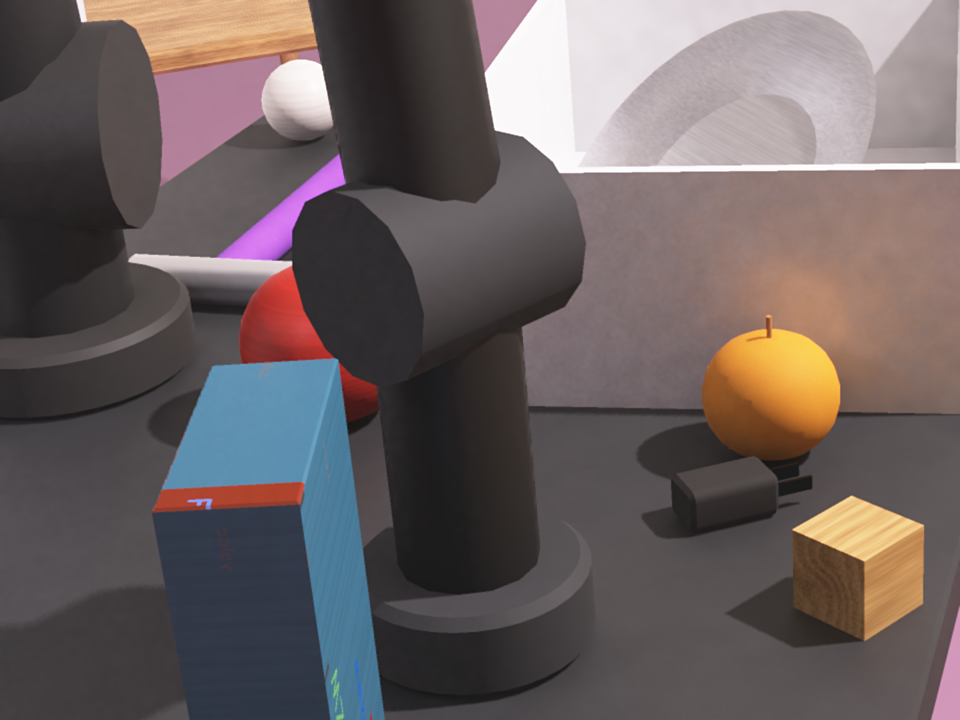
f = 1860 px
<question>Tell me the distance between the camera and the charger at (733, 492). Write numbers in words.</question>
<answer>seventy-eight centimetres</answer>
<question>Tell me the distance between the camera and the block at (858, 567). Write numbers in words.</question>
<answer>sixty-nine centimetres</answer>
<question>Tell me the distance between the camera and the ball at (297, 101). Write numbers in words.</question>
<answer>one hundred twenty-nine centimetres</answer>
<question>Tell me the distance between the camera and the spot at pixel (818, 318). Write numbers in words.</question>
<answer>eighty-five centimetres</answer>
